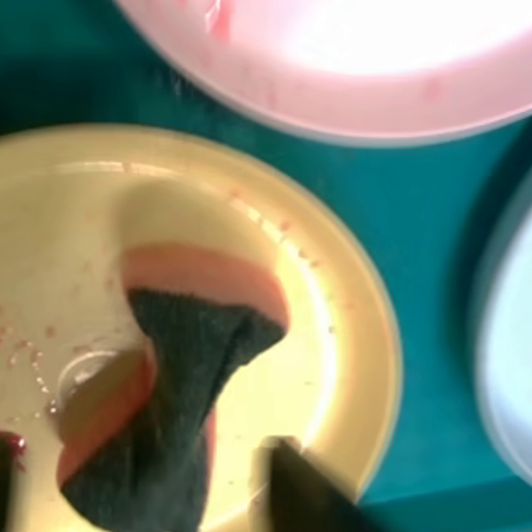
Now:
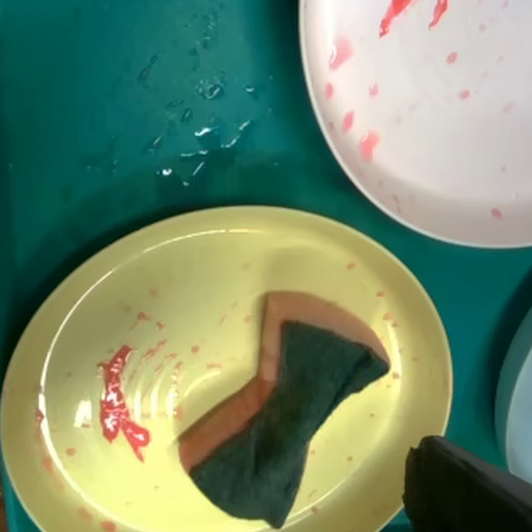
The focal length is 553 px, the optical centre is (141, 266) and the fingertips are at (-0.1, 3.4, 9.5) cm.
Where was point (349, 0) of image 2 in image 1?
out of view
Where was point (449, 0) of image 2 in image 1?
out of view
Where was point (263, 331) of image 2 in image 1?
[127, 299]
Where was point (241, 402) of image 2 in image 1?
[122, 393]
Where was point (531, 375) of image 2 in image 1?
[515, 303]
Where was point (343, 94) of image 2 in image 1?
out of view
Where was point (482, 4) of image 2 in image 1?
out of view
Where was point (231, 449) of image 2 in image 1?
[106, 458]
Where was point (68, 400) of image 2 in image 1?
out of view
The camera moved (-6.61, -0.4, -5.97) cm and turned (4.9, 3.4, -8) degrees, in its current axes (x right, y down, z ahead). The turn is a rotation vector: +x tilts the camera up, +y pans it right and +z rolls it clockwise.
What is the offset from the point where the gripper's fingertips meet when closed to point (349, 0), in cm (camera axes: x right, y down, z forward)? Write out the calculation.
Same point in image 1: out of view, so can't triangulate
Estimated depth: about 18.2 cm
Right of the camera = (x - centre x) * depth / focal length = (349 - 141) * 18.2 / 553 = 6.8 cm
Down from the camera = (y - centre y) * depth / focal length = (0 - 266) * 18.2 / 553 = -8.8 cm
Offset = (right, down, depth) - fingertips = (6.8, -8.8, 18.2) - (-0.1, 3.4, 9.5) = (6.9, -12.2, 8.7) cm
Between the fingers? no
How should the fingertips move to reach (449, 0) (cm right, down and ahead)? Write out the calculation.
Same point in image 1: out of view, so can't triangulate
Estimated depth: about 18.7 cm
Right of the camera: about 10.6 cm
Down from the camera: about -9.1 cm
Offset = (right, down, depth) - fingertips = (10.6, -9.1, 18.7) - (-0.1, 3.4, 9.5) = (10.7, -12.5, 9.2) cm
Between the fingers? no
